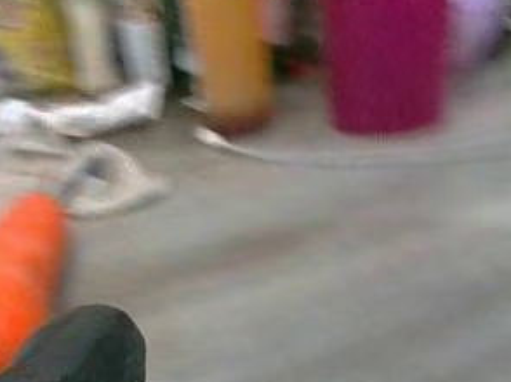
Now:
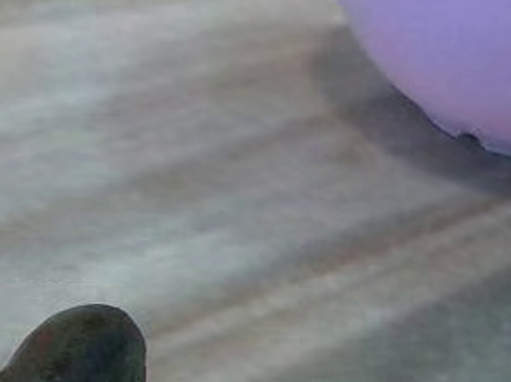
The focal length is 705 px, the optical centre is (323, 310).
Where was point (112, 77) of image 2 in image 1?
[233, 358]
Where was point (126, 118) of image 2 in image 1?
out of view
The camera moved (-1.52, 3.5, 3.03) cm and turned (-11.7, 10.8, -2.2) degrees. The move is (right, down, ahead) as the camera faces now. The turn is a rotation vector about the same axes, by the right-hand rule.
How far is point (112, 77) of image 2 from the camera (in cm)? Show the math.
In image 1: (233, 358)
Lens distortion: small
Corrected for the turn = (233, 358) rotated by (11.7, -10.8, 2.2) degrees = (92, 206)
Disparity in y = 206 - 77 = 129 px
Pixels from centre = 206 - 310 = -104 px
Depth = (focal length · move down - pixels from centre · move ahead) / disparity = (705 · 3.5 - (-104) · 3.03) / 129 = (2467.5 - (-315.12)) / 129 = 2782.62 / 129 = 21.6 cm
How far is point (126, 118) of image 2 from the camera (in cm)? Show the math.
In image 1: out of view, so can't triangulate
Depth by eye ≈ 19.5 cm
